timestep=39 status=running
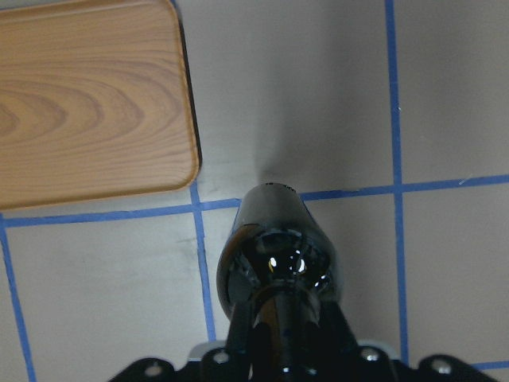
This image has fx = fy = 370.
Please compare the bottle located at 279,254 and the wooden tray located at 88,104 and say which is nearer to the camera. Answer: the bottle
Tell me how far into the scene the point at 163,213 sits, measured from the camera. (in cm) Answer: approx. 44.4 cm
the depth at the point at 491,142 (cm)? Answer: approx. 42.9 cm
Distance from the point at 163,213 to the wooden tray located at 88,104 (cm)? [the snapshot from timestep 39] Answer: approx. 15.3 cm
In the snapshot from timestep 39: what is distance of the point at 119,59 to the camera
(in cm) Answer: approx. 41.6 cm
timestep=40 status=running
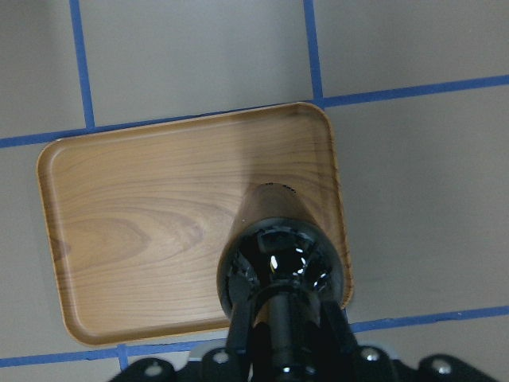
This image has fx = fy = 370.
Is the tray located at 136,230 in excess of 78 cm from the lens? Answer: no
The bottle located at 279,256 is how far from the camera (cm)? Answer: approx. 19.1 cm
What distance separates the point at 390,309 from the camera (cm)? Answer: approx. 39.5 cm
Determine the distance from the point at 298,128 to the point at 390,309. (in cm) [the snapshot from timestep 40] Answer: approx. 21.8 cm
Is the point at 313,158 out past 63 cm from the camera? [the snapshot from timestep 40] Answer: no
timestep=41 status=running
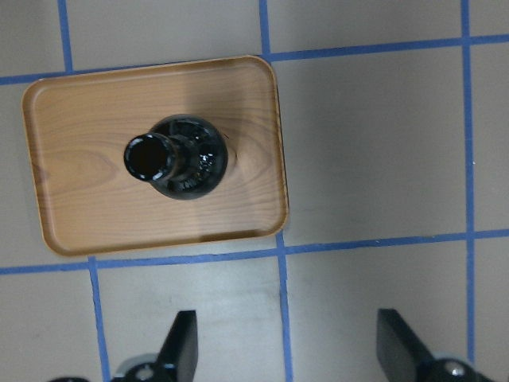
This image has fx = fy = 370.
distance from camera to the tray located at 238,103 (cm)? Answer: approx. 45.0 cm
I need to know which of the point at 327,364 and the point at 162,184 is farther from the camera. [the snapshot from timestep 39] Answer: the point at 162,184
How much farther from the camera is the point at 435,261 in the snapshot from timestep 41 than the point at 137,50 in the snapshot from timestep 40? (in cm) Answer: 8.7 cm
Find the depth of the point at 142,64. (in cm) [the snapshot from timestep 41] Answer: approx. 44.9 cm
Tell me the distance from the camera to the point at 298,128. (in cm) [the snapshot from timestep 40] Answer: approx. 38.3 cm
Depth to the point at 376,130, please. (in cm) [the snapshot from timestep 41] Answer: approx. 45.6 cm
